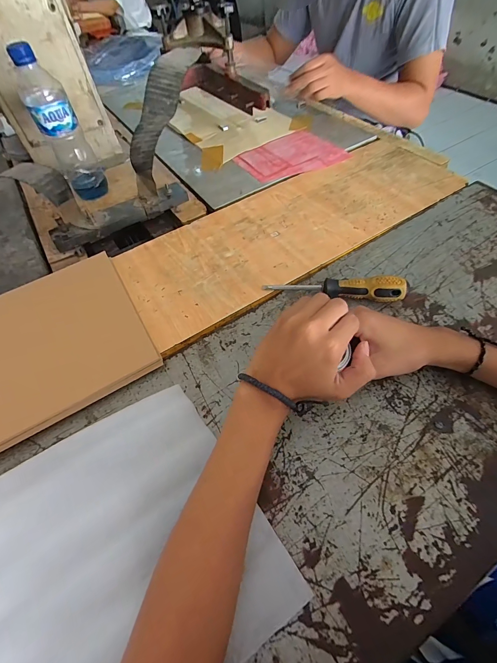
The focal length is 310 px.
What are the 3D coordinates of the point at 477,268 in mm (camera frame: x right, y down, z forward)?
(319, -87, 430)

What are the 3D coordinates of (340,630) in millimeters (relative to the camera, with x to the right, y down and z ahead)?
(73, 236, 244)

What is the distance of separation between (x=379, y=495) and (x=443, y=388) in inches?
5.52

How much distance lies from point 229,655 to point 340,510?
13.9 cm

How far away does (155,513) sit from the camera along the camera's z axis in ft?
0.942

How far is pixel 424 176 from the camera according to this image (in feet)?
1.834

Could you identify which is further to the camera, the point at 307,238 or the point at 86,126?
the point at 86,126

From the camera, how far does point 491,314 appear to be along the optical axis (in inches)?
15.42

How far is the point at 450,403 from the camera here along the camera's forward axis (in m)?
0.333

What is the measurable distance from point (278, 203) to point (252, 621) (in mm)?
551

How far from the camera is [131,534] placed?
274 mm

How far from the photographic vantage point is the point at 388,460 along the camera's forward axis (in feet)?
1.011

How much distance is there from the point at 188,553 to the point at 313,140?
0.741m

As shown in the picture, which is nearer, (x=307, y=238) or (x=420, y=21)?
(x=307, y=238)

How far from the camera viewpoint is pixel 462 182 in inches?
20.99

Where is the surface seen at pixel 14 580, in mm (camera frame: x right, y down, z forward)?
(-187, 199, 247)

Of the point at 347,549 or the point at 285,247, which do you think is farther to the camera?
the point at 285,247

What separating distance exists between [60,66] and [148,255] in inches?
15.94

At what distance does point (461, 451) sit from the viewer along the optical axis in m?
0.308

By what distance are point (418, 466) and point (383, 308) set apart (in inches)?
7.63

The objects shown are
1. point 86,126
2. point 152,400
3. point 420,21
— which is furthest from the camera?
point 420,21

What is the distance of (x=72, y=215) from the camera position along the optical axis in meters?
0.516

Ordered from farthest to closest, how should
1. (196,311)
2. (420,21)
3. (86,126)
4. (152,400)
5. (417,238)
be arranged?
(420,21)
(86,126)
(417,238)
(196,311)
(152,400)
